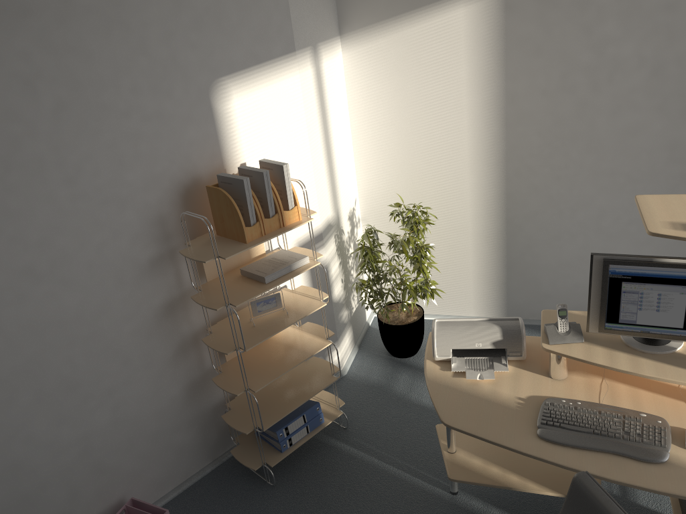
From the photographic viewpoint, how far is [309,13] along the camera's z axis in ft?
11.2

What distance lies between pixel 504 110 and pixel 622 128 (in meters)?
0.72

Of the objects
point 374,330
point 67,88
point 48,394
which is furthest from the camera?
point 374,330

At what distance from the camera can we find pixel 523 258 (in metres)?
4.22

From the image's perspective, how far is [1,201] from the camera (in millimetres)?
2362

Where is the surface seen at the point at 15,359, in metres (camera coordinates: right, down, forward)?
(-1.40, 0.44, 2.53)

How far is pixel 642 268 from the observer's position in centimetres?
238

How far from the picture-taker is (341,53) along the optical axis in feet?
13.1

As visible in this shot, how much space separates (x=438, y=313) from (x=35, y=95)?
125 inches

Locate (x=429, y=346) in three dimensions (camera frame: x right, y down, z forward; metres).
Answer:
(0.44, 0.45, 3.00)

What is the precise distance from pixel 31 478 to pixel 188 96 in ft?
6.25

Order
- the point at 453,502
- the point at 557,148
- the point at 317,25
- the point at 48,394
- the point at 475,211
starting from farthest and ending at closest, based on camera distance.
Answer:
the point at 475,211 → the point at 557,148 → the point at 317,25 → the point at 453,502 → the point at 48,394

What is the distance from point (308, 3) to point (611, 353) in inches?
96.8

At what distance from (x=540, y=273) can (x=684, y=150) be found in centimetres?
119

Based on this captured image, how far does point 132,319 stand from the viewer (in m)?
2.88

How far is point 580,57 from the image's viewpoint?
357 centimetres

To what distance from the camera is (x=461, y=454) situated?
9.56ft

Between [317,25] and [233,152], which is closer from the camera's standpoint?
[233,152]

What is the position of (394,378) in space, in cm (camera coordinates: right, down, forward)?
(35, 82, 400)

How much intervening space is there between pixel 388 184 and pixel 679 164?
1856 millimetres

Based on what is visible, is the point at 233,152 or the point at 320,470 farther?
the point at 320,470

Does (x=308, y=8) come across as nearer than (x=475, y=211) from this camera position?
Yes

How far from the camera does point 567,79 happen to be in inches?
143
